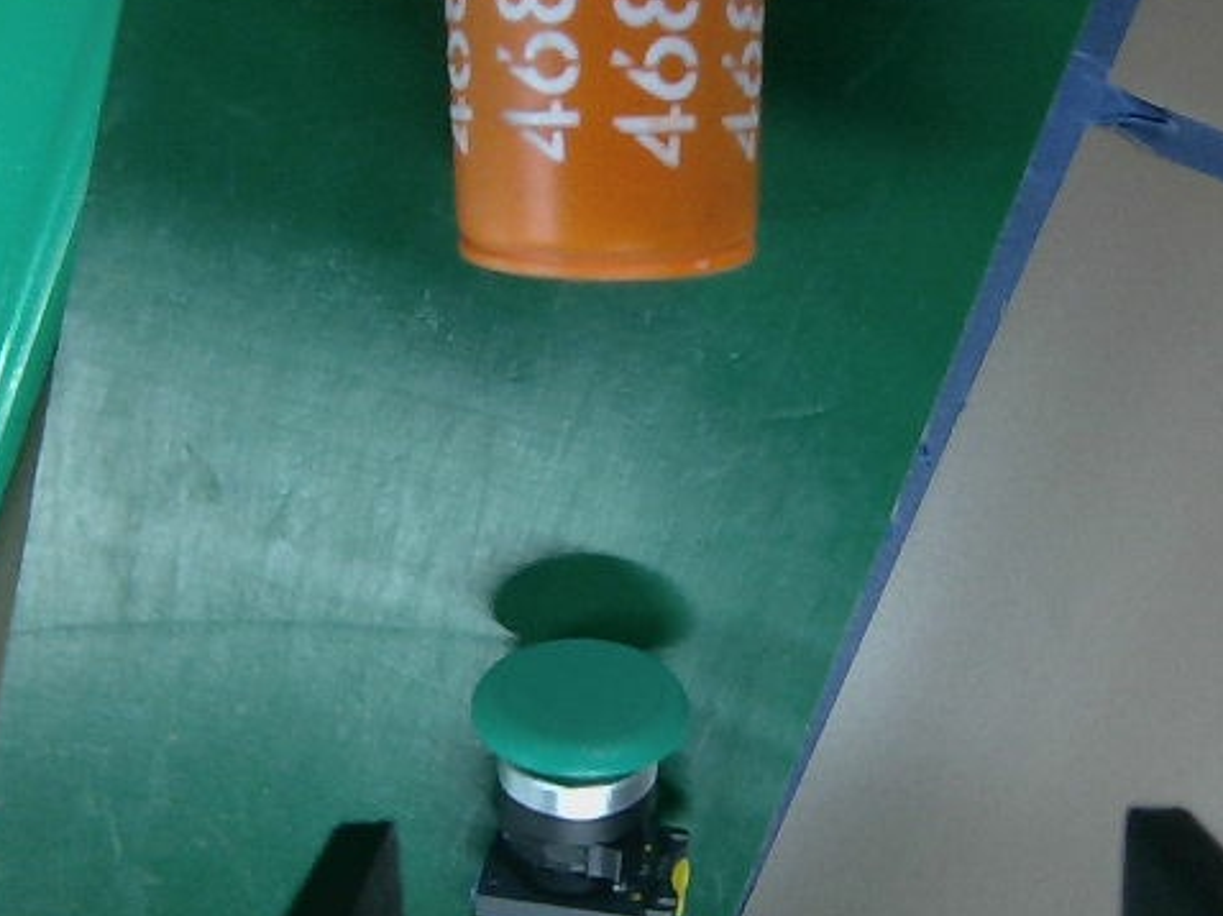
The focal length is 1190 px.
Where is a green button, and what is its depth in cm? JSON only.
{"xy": [576, 707], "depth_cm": 21.0}
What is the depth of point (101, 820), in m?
0.232
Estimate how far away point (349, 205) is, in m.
0.199
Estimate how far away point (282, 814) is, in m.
0.232
